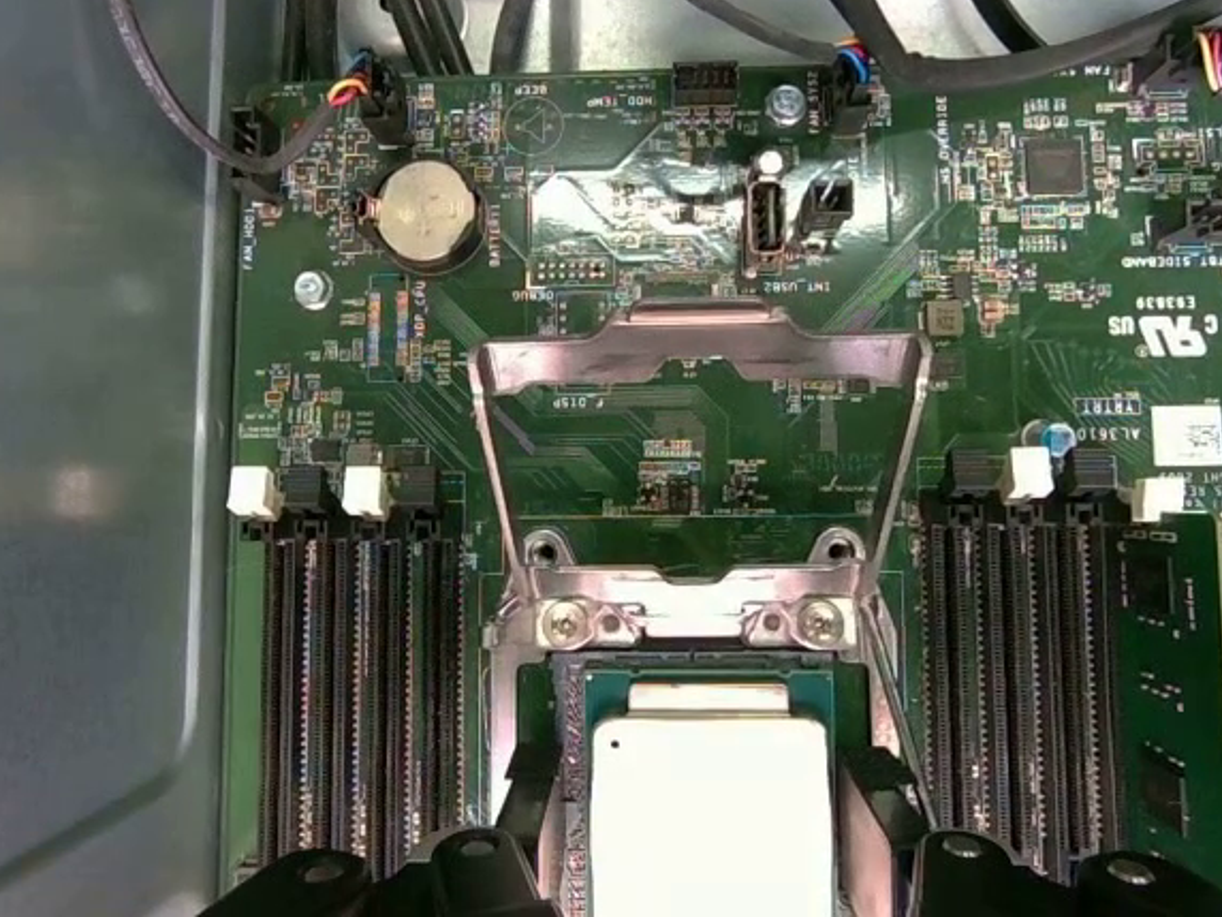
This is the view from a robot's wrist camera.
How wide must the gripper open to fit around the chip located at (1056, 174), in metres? Roughly 0.011 metres.
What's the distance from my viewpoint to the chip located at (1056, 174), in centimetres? Roughly 16.4 centimetres.
